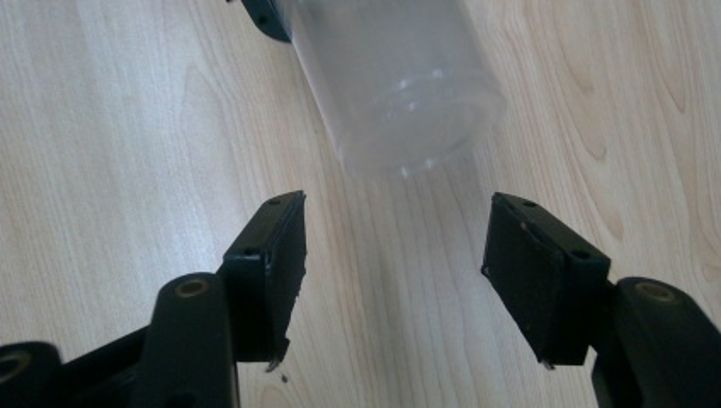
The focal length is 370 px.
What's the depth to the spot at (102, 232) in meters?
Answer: 0.186
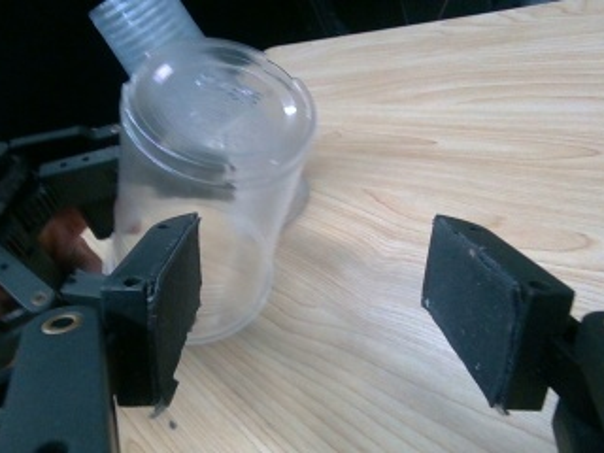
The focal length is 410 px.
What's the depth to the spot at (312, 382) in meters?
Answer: 0.215
